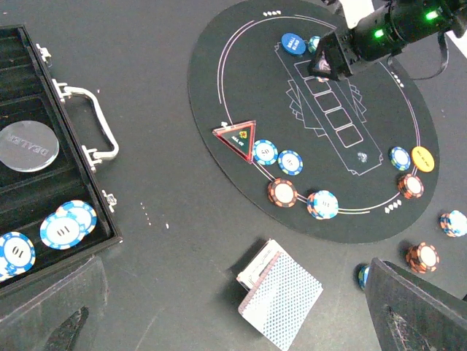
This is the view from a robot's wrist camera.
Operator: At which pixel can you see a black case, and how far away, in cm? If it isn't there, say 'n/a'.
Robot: (66, 183), 31.6 centimetres
